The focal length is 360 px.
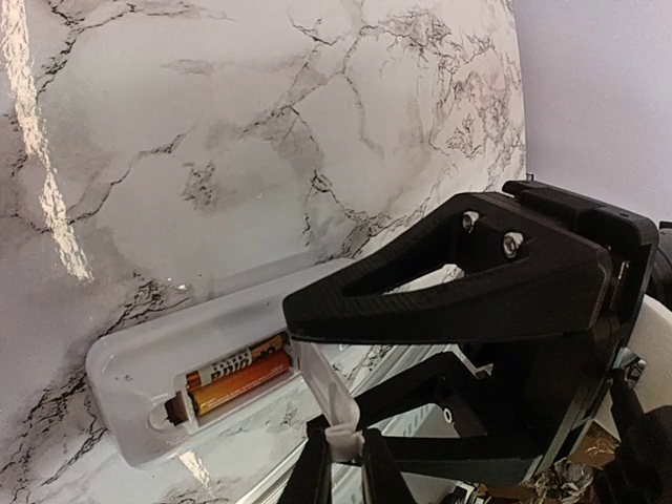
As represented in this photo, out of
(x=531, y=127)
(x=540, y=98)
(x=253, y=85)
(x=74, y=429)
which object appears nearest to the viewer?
(x=74, y=429)

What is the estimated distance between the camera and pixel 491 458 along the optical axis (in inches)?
3.91

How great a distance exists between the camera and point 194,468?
0.413ft

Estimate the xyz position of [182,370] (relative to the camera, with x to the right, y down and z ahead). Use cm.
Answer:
(-4.8, 3.3, 9.6)

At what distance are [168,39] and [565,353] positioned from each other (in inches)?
6.32

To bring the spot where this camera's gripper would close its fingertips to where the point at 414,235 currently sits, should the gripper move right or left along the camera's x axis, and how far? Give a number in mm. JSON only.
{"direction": "right", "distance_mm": 21}

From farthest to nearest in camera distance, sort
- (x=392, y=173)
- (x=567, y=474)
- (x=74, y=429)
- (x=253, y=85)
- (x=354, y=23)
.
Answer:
(x=567, y=474), (x=392, y=173), (x=354, y=23), (x=253, y=85), (x=74, y=429)

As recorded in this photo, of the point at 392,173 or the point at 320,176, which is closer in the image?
the point at 320,176

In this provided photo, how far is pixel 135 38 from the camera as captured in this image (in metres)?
0.083

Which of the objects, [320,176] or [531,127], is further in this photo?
[531,127]

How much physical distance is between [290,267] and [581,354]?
4.66 inches

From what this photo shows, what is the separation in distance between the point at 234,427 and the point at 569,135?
61.4 cm

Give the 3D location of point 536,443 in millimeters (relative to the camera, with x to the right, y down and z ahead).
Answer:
(70, 66, 103)

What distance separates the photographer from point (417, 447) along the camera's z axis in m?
0.105

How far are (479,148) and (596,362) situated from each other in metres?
0.279

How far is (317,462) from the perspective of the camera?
7.3cm

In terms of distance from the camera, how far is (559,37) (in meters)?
0.411

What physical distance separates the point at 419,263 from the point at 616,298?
0.216 ft

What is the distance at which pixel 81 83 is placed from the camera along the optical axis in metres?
0.075

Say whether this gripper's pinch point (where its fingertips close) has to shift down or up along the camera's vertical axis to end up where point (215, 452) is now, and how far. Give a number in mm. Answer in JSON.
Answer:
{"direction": "down", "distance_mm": 32}

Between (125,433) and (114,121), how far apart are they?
0.308ft

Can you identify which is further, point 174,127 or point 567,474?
point 567,474

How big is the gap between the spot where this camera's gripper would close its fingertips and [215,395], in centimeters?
4.4

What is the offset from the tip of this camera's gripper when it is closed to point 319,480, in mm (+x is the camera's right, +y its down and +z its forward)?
(-6, -5, -27)

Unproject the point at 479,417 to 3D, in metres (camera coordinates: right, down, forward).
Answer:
(0.051, 0.059, 0.117)

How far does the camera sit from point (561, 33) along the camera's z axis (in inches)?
15.98

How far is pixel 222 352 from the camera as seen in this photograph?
4.19 inches
